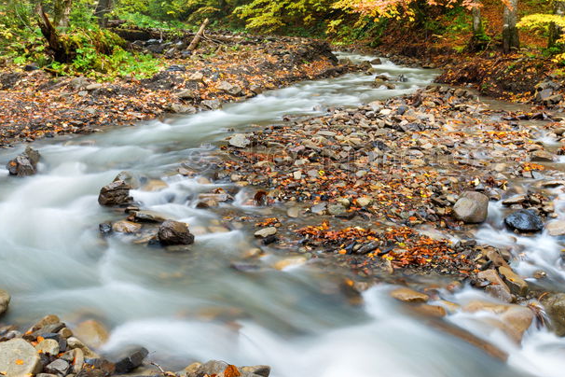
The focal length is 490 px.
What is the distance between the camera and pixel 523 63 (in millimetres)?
10268

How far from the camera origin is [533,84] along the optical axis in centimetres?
974

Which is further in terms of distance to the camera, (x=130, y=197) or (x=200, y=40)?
(x=200, y=40)

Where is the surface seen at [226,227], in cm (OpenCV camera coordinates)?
(-60, 41, 553)

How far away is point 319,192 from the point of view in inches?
233

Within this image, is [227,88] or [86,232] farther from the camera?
[227,88]

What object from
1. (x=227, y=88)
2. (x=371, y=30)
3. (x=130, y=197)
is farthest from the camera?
(x=371, y=30)

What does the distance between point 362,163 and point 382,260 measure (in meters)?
2.20

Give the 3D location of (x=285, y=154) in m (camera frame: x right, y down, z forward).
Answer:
(0.06, -0.49, 7.09)

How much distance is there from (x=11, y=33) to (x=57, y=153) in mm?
6251

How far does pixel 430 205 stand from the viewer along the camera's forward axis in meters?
5.42

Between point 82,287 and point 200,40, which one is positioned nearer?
point 82,287

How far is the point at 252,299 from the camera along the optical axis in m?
4.50

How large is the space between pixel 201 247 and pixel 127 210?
1327mm

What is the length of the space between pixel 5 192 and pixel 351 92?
7466 mm

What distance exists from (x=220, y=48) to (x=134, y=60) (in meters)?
3.11

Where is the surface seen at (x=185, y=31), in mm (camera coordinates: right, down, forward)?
(-3345, -5499, 17421)

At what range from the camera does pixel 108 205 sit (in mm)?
6307

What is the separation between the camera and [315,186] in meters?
6.08

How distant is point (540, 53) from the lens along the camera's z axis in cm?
1027

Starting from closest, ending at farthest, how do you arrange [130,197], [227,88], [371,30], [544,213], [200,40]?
[544,213] → [130,197] → [227,88] → [200,40] → [371,30]

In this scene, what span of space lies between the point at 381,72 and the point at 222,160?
813 cm

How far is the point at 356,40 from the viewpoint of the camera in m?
19.1
